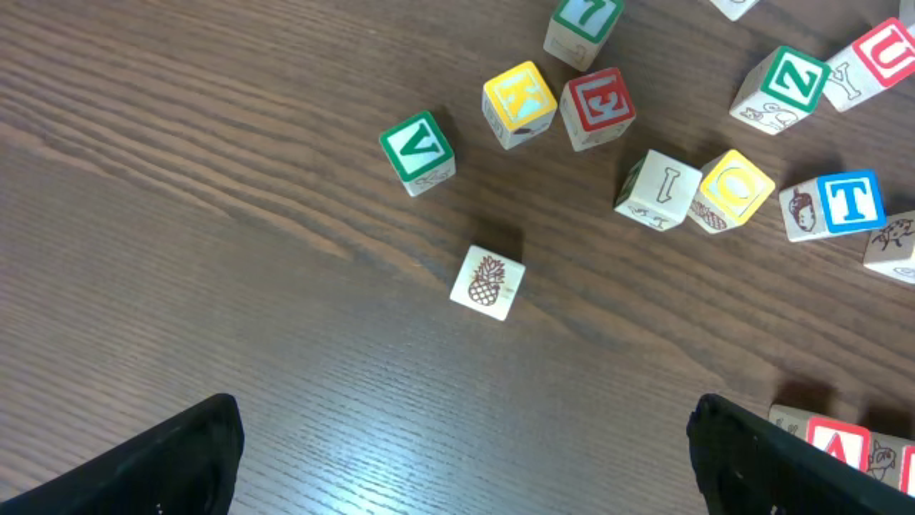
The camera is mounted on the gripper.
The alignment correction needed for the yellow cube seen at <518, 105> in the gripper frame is 30 millimeters to the right and 37 millimeters up.
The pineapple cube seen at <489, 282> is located 140 millimeters from the end effector's fingertips.
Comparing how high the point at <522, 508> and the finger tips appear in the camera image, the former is lower.
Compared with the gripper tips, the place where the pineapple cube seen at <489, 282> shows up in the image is higher.
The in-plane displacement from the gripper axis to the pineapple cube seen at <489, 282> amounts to 15 millimeters to the right and 41 millimeters down.
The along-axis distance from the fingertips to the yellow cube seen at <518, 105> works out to 182 millimeters.
